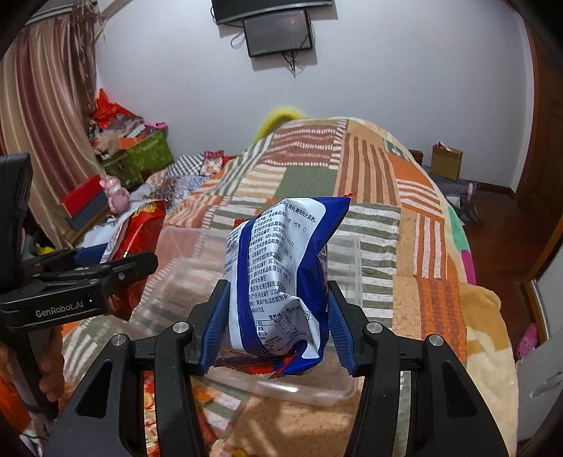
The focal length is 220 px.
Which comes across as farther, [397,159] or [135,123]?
[135,123]

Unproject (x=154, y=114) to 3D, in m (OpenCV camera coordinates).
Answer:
(-1.034, -1.018, 1.446)

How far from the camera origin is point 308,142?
1.650ft

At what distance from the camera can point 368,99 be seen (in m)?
1.120

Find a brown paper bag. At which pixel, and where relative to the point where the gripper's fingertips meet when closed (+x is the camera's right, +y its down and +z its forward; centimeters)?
(447, 162), offset (103.3, -46.4, 82.2)

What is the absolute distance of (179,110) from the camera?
4.612 feet

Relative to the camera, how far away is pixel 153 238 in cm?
16.7

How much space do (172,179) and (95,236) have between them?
1.546ft

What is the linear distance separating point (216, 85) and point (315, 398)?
1.682m

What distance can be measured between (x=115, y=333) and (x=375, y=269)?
0.389 metres

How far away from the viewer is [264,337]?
87 millimetres

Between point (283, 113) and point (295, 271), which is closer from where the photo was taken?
point (295, 271)

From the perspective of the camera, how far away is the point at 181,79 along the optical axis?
4.009 feet

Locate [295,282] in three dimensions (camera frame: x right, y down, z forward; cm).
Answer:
(0.9, 2.2, 9.4)

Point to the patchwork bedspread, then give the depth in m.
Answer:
(369, 168), 0.416 m

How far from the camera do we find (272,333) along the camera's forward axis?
0.285 feet

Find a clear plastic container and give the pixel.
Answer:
(348, 288)

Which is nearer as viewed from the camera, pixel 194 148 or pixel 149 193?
pixel 149 193

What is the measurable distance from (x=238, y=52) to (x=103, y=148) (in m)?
1.247

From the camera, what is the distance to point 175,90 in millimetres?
1291
